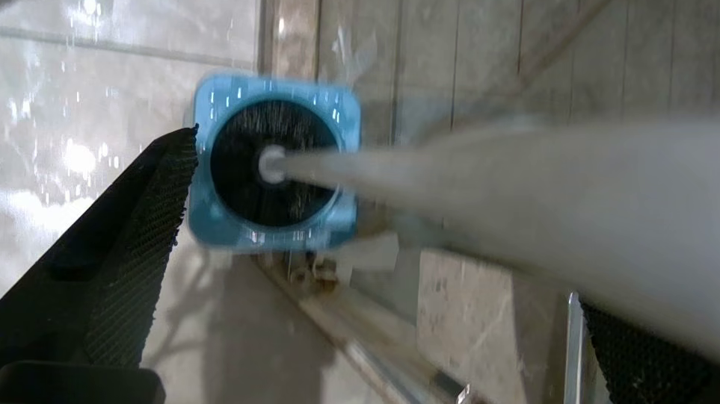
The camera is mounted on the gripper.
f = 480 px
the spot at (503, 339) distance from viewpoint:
189 mm
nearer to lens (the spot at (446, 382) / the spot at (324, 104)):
the spot at (446, 382)
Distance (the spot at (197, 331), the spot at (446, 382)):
278 mm
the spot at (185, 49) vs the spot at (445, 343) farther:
the spot at (185, 49)
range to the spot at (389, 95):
483 mm
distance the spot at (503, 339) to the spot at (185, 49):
364 mm
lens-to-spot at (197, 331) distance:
438 mm
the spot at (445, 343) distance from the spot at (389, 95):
314 mm
